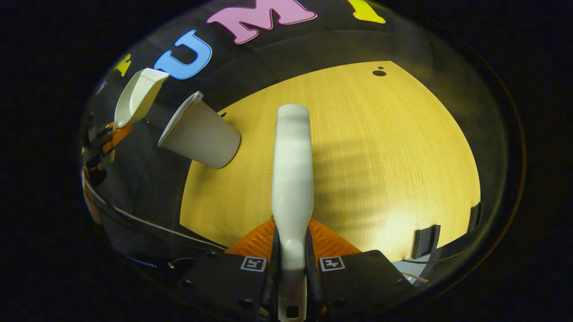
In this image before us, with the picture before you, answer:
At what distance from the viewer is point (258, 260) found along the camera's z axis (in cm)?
6.4

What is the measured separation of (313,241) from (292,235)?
17mm

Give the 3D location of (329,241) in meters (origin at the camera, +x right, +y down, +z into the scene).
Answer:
(0.032, 0.066, 0.091)

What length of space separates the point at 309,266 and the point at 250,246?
0.044 metres

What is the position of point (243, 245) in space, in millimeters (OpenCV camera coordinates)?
(-32, 67, 86)

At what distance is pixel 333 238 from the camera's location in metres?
0.094

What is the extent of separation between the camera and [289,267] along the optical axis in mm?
80

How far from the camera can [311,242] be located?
91 millimetres

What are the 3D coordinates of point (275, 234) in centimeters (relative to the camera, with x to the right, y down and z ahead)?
(-1.0, 6.3, 10.1)

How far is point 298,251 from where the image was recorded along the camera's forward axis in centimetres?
8.8

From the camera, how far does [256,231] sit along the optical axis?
0.104 metres

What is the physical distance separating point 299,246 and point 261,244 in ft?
0.093

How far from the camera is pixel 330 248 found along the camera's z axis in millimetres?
82

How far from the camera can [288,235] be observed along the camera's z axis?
94 millimetres

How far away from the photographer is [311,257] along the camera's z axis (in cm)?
7.4
